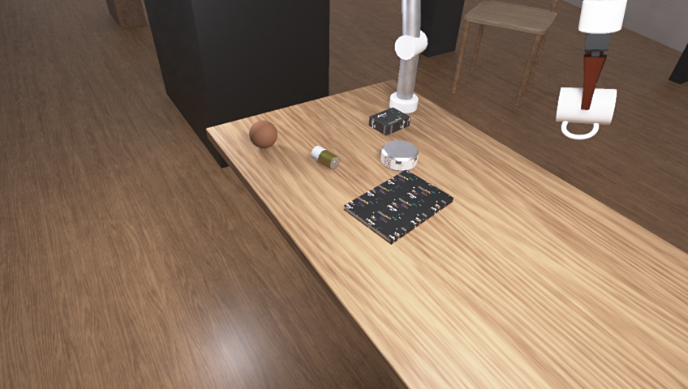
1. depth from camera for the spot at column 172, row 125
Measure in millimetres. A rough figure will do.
2285 mm
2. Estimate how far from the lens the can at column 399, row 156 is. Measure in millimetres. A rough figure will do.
977 mm
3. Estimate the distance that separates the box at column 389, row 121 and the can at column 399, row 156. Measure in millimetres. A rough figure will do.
170 mm
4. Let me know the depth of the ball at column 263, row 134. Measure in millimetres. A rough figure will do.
1002 mm
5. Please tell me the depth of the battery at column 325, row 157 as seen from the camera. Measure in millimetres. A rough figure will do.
975 mm
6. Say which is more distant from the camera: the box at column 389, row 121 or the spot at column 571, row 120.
the box at column 389, row 121
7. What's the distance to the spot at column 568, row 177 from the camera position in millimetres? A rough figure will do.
2025 mm
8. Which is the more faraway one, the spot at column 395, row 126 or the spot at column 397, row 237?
the spot at column 395, row 126
